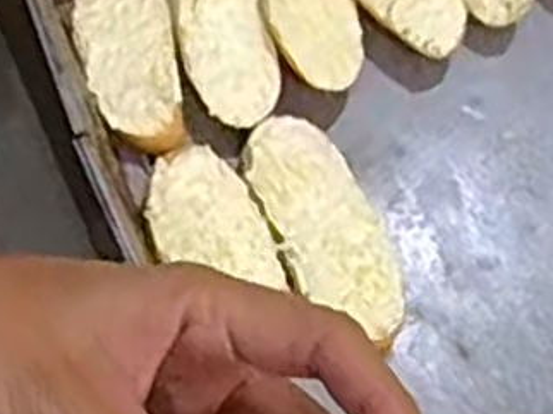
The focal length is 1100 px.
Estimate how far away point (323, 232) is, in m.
0.427
